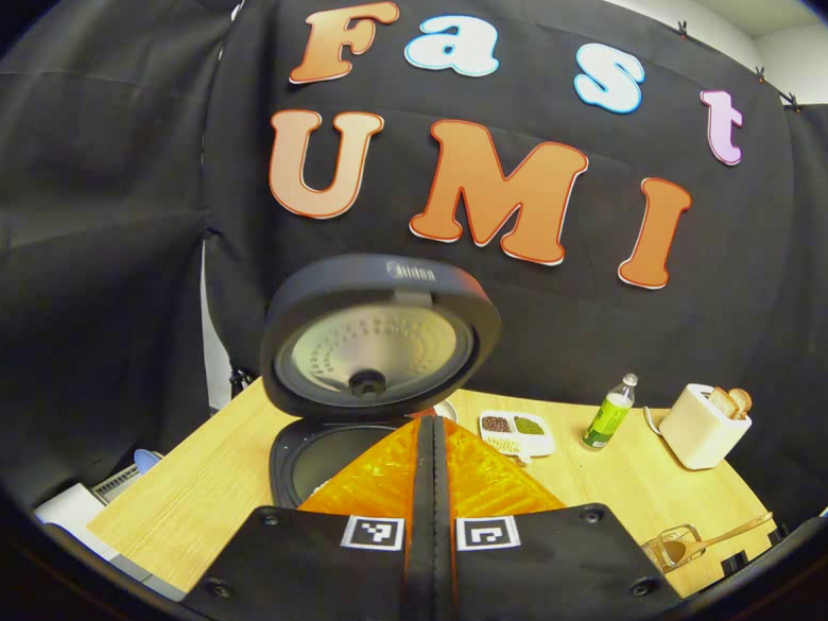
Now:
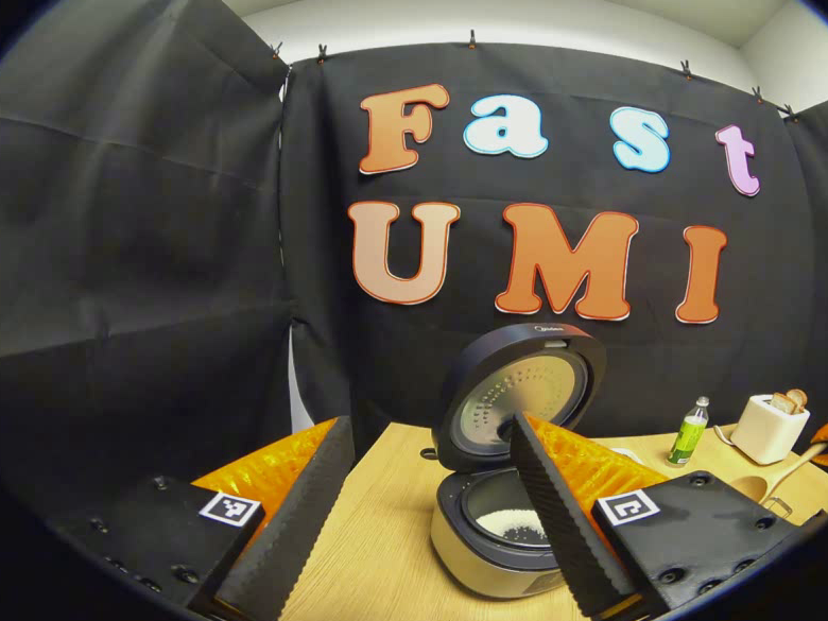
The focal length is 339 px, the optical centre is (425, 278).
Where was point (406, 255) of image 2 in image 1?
[322, 165]
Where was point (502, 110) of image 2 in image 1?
[454, 29]
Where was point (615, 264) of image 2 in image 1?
[553, 201]
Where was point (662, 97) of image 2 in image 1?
[646, 45]
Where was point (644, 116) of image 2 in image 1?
[619, 56]
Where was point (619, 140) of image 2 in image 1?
[583, 74]
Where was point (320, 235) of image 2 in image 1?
[245, 144]
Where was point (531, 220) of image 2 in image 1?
[461, 138]
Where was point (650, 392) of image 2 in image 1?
[576, 353]
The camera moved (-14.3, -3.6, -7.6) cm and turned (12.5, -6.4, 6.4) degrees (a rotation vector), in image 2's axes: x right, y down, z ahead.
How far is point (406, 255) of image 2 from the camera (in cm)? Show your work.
Same point in image 1: (322, 165)
Lens distortion: too large to triangulate
Estimated depth ~ 95.6 cm
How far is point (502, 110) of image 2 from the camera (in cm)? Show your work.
Same point in image 1: (454, 29)
Lens distortion: too large to triangulate
Estimated depth ~ 87.9 cm
